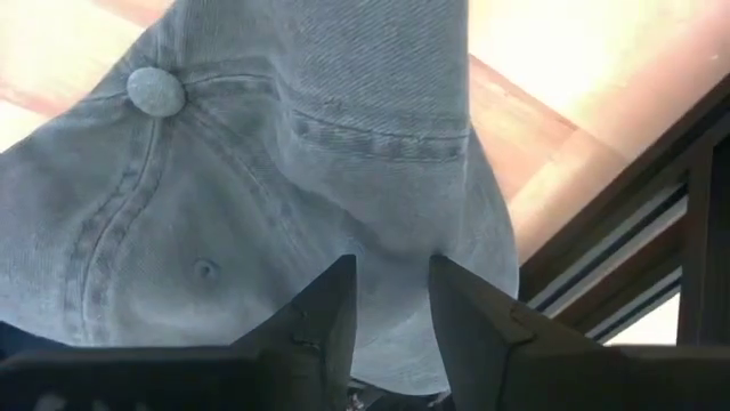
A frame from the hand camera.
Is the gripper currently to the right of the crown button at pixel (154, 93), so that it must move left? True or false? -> True.
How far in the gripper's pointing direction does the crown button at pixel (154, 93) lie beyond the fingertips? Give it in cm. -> I'd say 2.3 centimetres.
